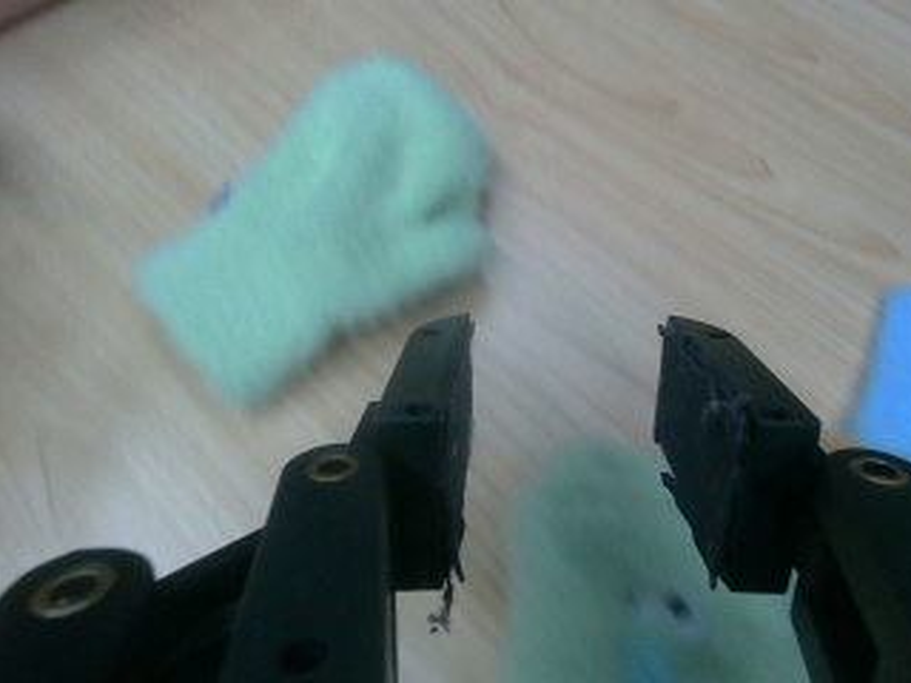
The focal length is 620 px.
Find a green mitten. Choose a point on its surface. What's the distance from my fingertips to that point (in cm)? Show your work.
Where the fingertips would meet: pixel (554, 388), depth ≈ 11.2 cm
Green mitten: pixel (345, 229), depth ≈ 17.7 cm
Forward = object depth - fingertip depth = 17.7 - 11.2 = 6.5 cm
Right of the fingertips ≈ -5.4 cm
Down from the fingertips ≈ -4.1 cm
Distance = √(forward² + right² + down²) = √(6.5² + (-5.4)² + (-4.1)²) = 9.4 cm
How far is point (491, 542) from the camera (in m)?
0.17
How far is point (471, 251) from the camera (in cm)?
18.4
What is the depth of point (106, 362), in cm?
18.1
